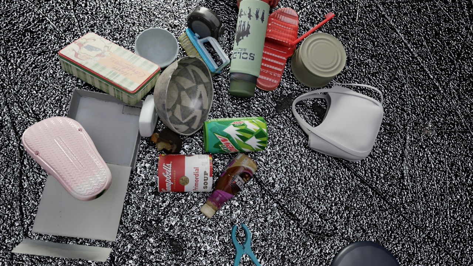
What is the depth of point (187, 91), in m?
0.745
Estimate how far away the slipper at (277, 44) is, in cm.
89.5
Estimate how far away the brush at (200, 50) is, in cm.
84.7
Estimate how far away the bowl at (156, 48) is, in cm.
84.7
